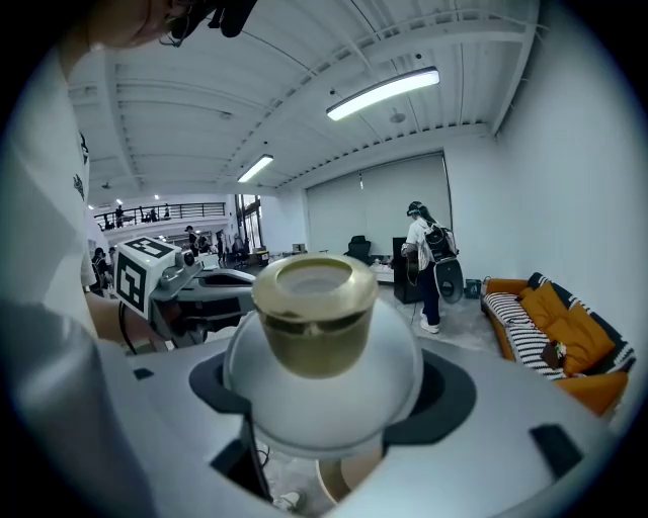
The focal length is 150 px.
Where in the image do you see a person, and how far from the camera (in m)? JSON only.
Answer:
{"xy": [429, 259], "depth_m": 1.465}

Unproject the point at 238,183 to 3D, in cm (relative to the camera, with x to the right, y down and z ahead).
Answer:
(-256.3, -220.1, 385.0)

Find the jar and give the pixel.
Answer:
(321, 374)

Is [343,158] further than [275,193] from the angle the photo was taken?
No

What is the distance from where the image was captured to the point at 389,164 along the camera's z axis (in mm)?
2887

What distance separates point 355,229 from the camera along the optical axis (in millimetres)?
3710

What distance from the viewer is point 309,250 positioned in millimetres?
4716

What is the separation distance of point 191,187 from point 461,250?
6.301 m

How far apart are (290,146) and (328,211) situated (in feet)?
6.405

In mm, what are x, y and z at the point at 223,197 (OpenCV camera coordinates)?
(-4557, -2708, 5768)

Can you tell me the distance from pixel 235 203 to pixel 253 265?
9.019ft

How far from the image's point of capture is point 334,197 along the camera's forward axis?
153.05 inches

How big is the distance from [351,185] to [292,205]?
207.8 cm

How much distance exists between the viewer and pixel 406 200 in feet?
9.426

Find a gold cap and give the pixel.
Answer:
(315, 313)

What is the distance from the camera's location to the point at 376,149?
276.1cm

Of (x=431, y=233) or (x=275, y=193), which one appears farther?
(x=275, y=193)

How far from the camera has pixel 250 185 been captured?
415.7cm

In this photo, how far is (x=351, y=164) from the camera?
3.190 meters

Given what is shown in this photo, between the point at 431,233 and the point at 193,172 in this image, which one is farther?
the point at 193,172
